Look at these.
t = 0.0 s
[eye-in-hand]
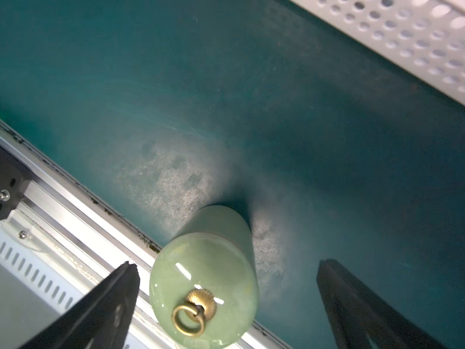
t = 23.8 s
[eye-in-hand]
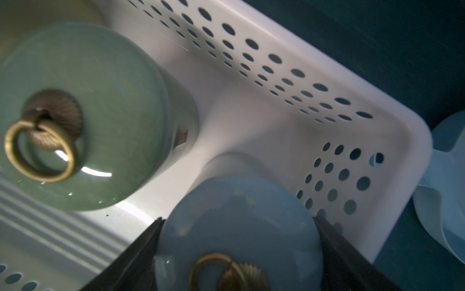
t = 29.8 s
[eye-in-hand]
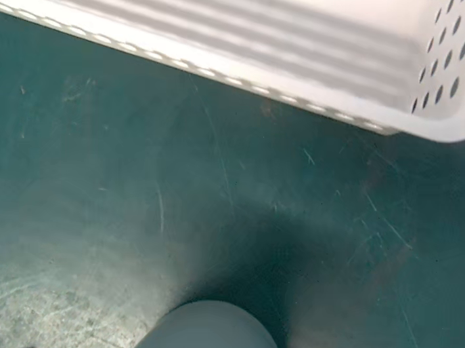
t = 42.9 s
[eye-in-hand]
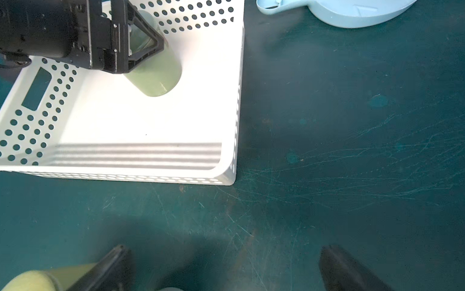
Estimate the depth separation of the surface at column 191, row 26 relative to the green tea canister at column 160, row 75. 4.9 centimeters
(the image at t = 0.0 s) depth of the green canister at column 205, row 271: 13.0 centimeters
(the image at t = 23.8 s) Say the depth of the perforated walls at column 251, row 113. 15.5 centimeters
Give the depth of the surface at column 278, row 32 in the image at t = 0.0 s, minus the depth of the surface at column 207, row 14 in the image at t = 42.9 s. -11.2 centimeters
